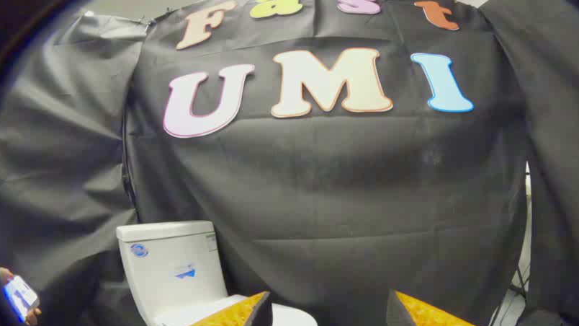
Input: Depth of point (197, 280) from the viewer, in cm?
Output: The camera is 63.6 centimetres from point (197, 280).
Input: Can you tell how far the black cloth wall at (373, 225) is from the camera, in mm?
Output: Approximately 455 millimetres.
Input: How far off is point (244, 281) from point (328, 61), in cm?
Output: Somewhere around 73.6 centimetres.
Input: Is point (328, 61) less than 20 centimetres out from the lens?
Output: no
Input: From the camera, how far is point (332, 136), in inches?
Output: About 19.2 inches.
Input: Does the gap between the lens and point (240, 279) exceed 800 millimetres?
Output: no
